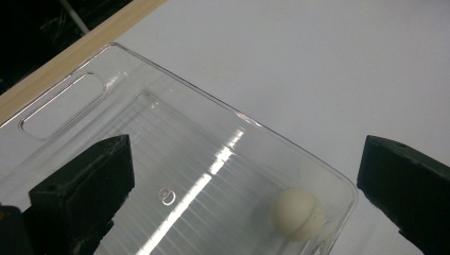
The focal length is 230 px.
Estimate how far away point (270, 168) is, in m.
0.23
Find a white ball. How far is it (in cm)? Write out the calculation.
Position in the image: (298, 217)
Edge pixels: (278, 196), (316, 234)
Size in the image = √((316 - 278)² + (234 - 196)²) = 54 px
Real size ≈ 4.1 cm
Depth = focal length × real size / size in the image = 230 × 4.1 / 54 = 17.5 cm
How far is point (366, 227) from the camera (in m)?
0.20
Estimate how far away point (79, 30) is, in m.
1.47
